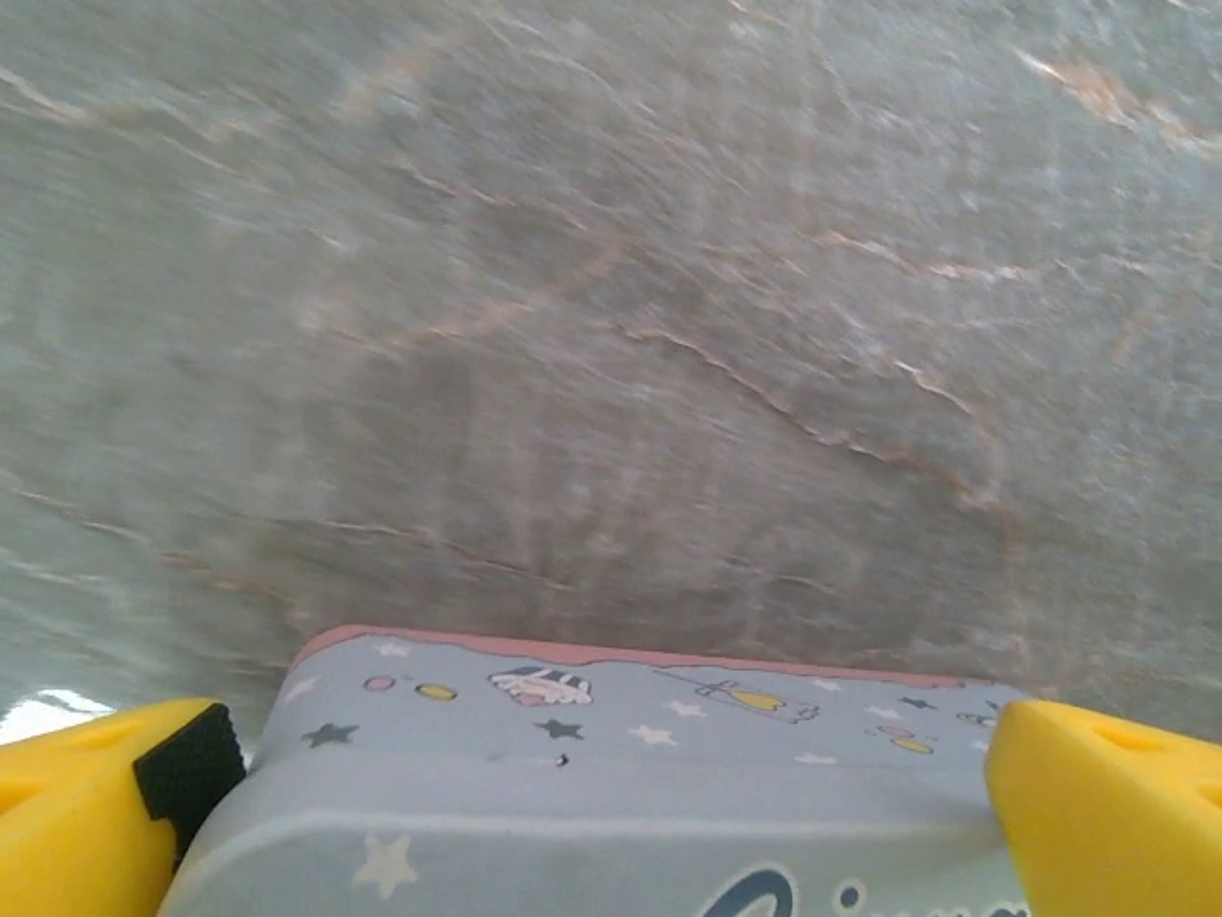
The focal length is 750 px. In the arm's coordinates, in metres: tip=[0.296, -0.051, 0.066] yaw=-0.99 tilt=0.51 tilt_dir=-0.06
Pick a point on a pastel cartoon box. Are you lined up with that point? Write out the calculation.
Pastel cartoon box: at (440, 774)
Spot straight below the gripper: (611, 738)
Gap right in the picture ≈ -0.022 m
Gap up in the picture ≈ 0.003 m
Picture right, in the arm's axes = (cos(yaw), sin(yaw)) = (cos(-0.99), sin(-0.99)) = (0.549, -0.836)
Picture up, in the arm's axes = (-sin(yaw), cos(yaw)) = (0.836, 0.549)
Move = gap right × picture right + gap up × picture up = -0.022 × (0.549, -0.836) + 0.003 × (0.836, 0.549) = (-0.010, 0.020) m
New position = tip + move = (0.296, -0.051) + (-0.010, 0.020) = (0.286, -0.031) m
Distance to move = √((-0.010)² + 0.020²) = 0.022 m
Lined up (within 0.02 m)? 0.022 ≥ 0.02, so no
